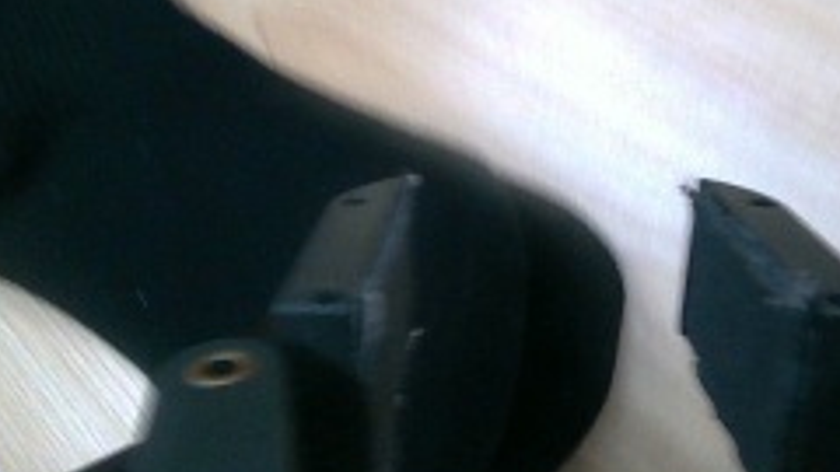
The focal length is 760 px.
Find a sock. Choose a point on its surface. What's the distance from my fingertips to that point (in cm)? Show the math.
Where the fingertips would meet: pixel (534, 253), depth ≈ 11.2 cm
Sock: pixel (113, 162), depth ≈ 20.0 cm
Forward = object depth − fingertip depth = 20.0 − 11.2 = 8.8 cm
Right of the fingertips ≈ -10.4 cm
Down from the fingertips ≈ -1.9 cm
Distance = √(forward² + right² + down²) = √(8.8² + (-10.4)² + (-1.9)²) = 13.8 cm
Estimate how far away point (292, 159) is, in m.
0.188
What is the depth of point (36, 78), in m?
0.218
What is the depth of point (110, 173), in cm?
19.9
